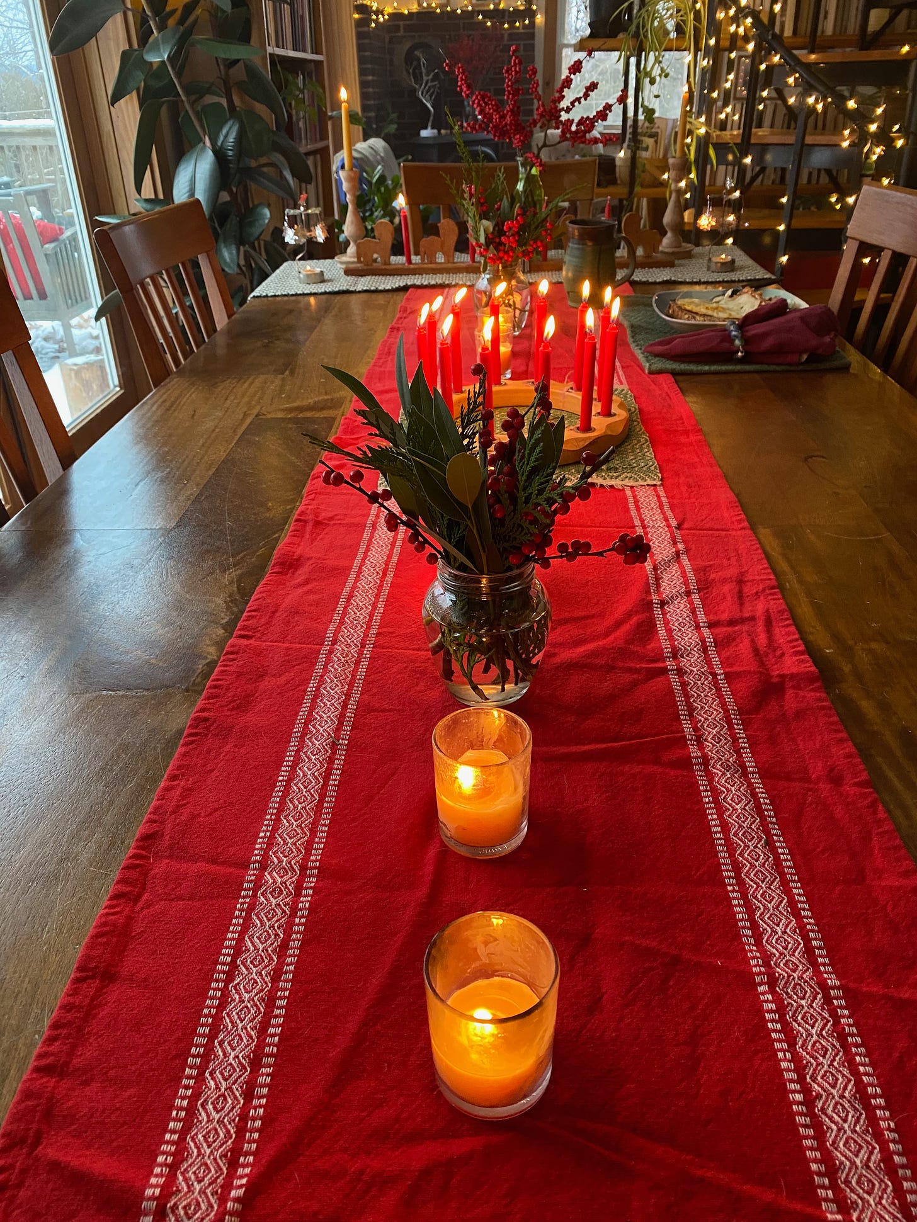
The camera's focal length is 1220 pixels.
> How do the wooden advent candle holder at [567, 405] and the white plate with food compare, which is closer to the camera?
The wooden advent candle holder.
> How do the green placemat at [658, 330] and the spot at [315, 505] compare, which is closer to the camera?
The spot at [315, 505].
> How do the spot at [60, 1040] and the burgundy cloth napkin compare, which is closer to the camera?
The spot at [60, 1040].
> What distance separates the spot at [318, 566] from the camera?
About 130 cm.
> Depth to the spot at [179, 504], please.
About 141 cm.
> Estimate the true distance between the wooden advent candle holder at [567, 405] and the spot at [315, 505].
About 34 cm.
> I want to know how far the white plate with food at [714, 305] is from the green placemat at [658, 330].
About 11 cm.
> Based on this photo, what's the distance between the burgundy cloth napkin at [758, 336] and the spot at [60, 1040]?
About 129 cm.
